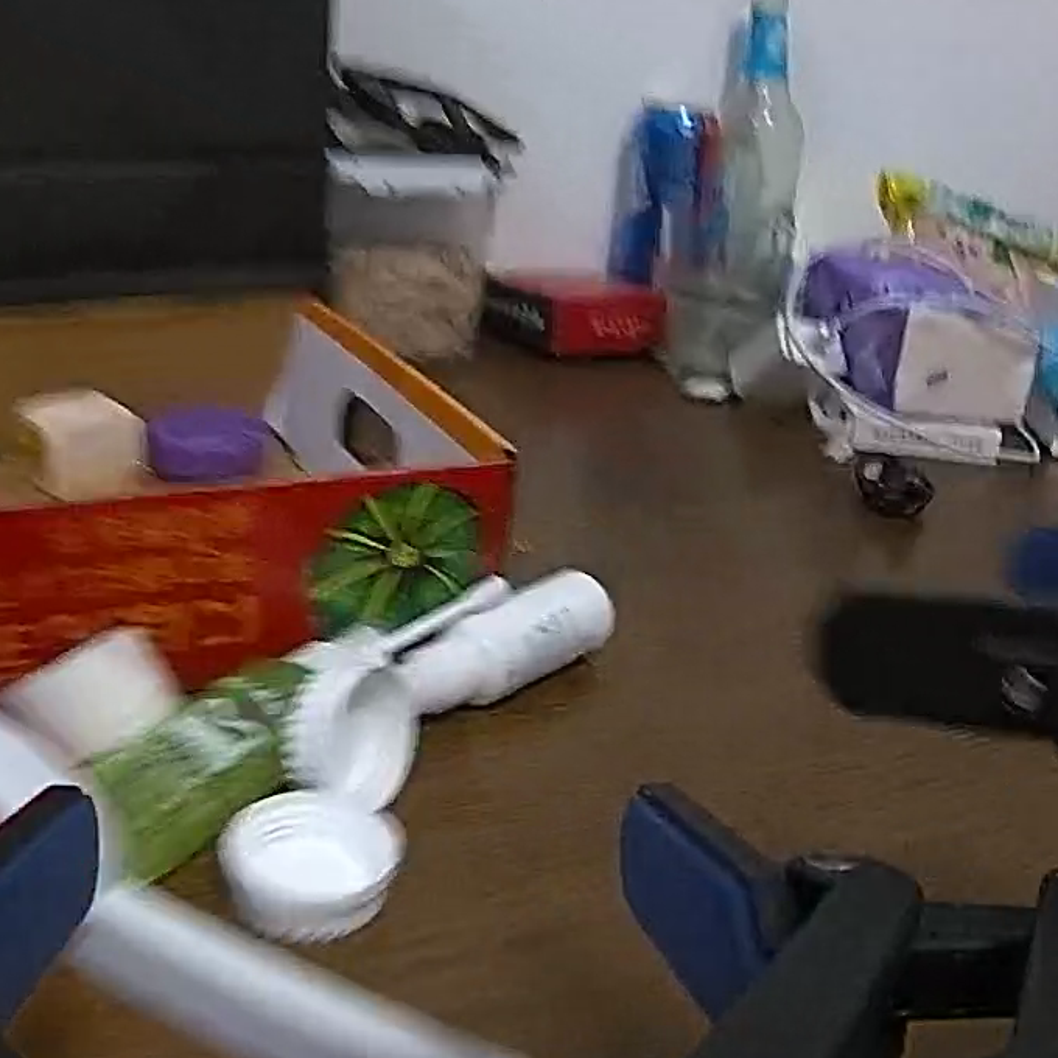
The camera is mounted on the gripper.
the white cap at 310,861 z distance from camera: 26.7 cm
required jaw opening for the white cap at 310,861: 4.3 cm
